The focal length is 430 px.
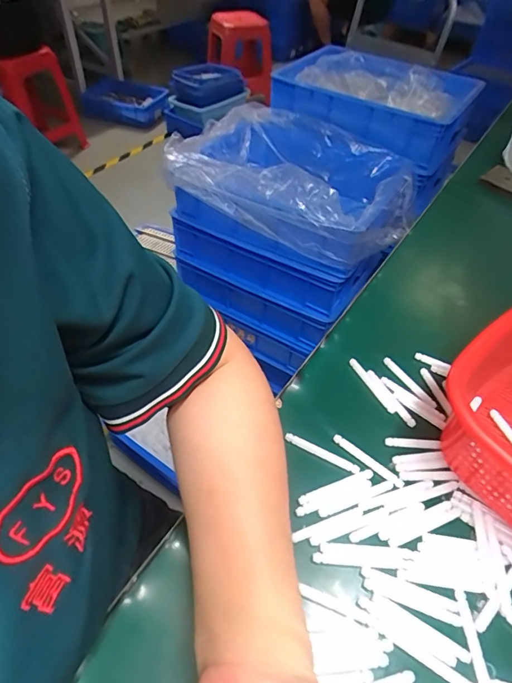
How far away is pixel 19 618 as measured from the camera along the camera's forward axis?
0.180 meters

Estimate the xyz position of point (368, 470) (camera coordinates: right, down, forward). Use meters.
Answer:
(0.082, 0.095, 0.319)

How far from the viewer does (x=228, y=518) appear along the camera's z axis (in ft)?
0.771

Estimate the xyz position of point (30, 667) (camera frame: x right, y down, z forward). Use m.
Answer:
(-0.096, 0.139, 0.185)

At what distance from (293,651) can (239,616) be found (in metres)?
0.028

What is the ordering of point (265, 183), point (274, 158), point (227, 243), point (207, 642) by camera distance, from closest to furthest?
1. point (207, 642)
2. point (265, 183)
3. point (227, 243)
4. point (274, 158)

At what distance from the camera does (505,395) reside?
36.7 centimetres

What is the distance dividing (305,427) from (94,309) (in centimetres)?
19.4

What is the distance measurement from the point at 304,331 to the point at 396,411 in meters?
0.578

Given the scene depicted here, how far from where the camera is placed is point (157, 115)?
2.238 metres

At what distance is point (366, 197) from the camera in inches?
36.86

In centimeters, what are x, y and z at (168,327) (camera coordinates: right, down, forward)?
(-5.3, -0.8, 26.3)

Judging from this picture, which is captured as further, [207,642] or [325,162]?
[325,162]

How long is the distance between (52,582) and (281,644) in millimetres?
106

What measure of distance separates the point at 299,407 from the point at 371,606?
145 mm

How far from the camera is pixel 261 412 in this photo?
0.969ft

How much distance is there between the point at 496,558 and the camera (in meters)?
0.282

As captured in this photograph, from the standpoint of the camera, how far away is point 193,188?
0.778 metres

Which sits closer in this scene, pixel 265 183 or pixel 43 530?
pixel 43 530

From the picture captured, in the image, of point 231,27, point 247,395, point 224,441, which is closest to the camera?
point 224,441

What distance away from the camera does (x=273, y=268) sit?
86.1 cm

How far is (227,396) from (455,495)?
0.177m
